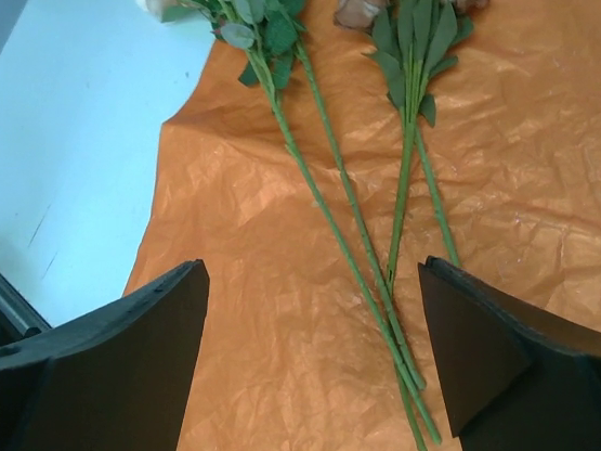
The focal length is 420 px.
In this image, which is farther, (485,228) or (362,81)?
(362,81)

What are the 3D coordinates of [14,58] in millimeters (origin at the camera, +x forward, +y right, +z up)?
(511, -342, 201)

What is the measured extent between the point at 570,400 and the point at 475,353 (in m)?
0.037

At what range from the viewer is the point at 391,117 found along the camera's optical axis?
304 millimetres

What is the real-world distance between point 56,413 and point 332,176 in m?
0.259

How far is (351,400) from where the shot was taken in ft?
0.933

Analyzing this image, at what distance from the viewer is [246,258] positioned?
334mm

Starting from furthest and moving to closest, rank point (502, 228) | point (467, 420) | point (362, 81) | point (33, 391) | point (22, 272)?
point (22, 272), point (362, 81), point (502, 228), point (467, 420), point (33, 391)

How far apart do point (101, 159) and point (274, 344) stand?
0.256 meters

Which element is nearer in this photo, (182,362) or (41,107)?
(182,362)

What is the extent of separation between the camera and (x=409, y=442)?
0.265 metres

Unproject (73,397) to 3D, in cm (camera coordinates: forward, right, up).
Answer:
(6.9, -3.7, -2.8)

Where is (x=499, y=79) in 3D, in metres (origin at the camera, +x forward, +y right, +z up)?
(0.277, 0.135, 0.098)

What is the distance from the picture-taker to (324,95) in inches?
12.92

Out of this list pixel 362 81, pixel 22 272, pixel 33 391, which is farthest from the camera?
pixel 22 272

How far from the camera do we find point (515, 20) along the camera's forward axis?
279mm

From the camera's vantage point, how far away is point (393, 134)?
30.1 cm

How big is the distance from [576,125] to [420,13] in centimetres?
12.1

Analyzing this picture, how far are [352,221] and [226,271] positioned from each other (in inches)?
4.31

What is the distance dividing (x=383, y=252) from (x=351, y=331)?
0.059 m

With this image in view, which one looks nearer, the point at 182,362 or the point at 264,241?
the point at 182,362

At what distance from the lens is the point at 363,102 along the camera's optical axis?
31.4cm

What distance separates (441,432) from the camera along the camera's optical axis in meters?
0.259
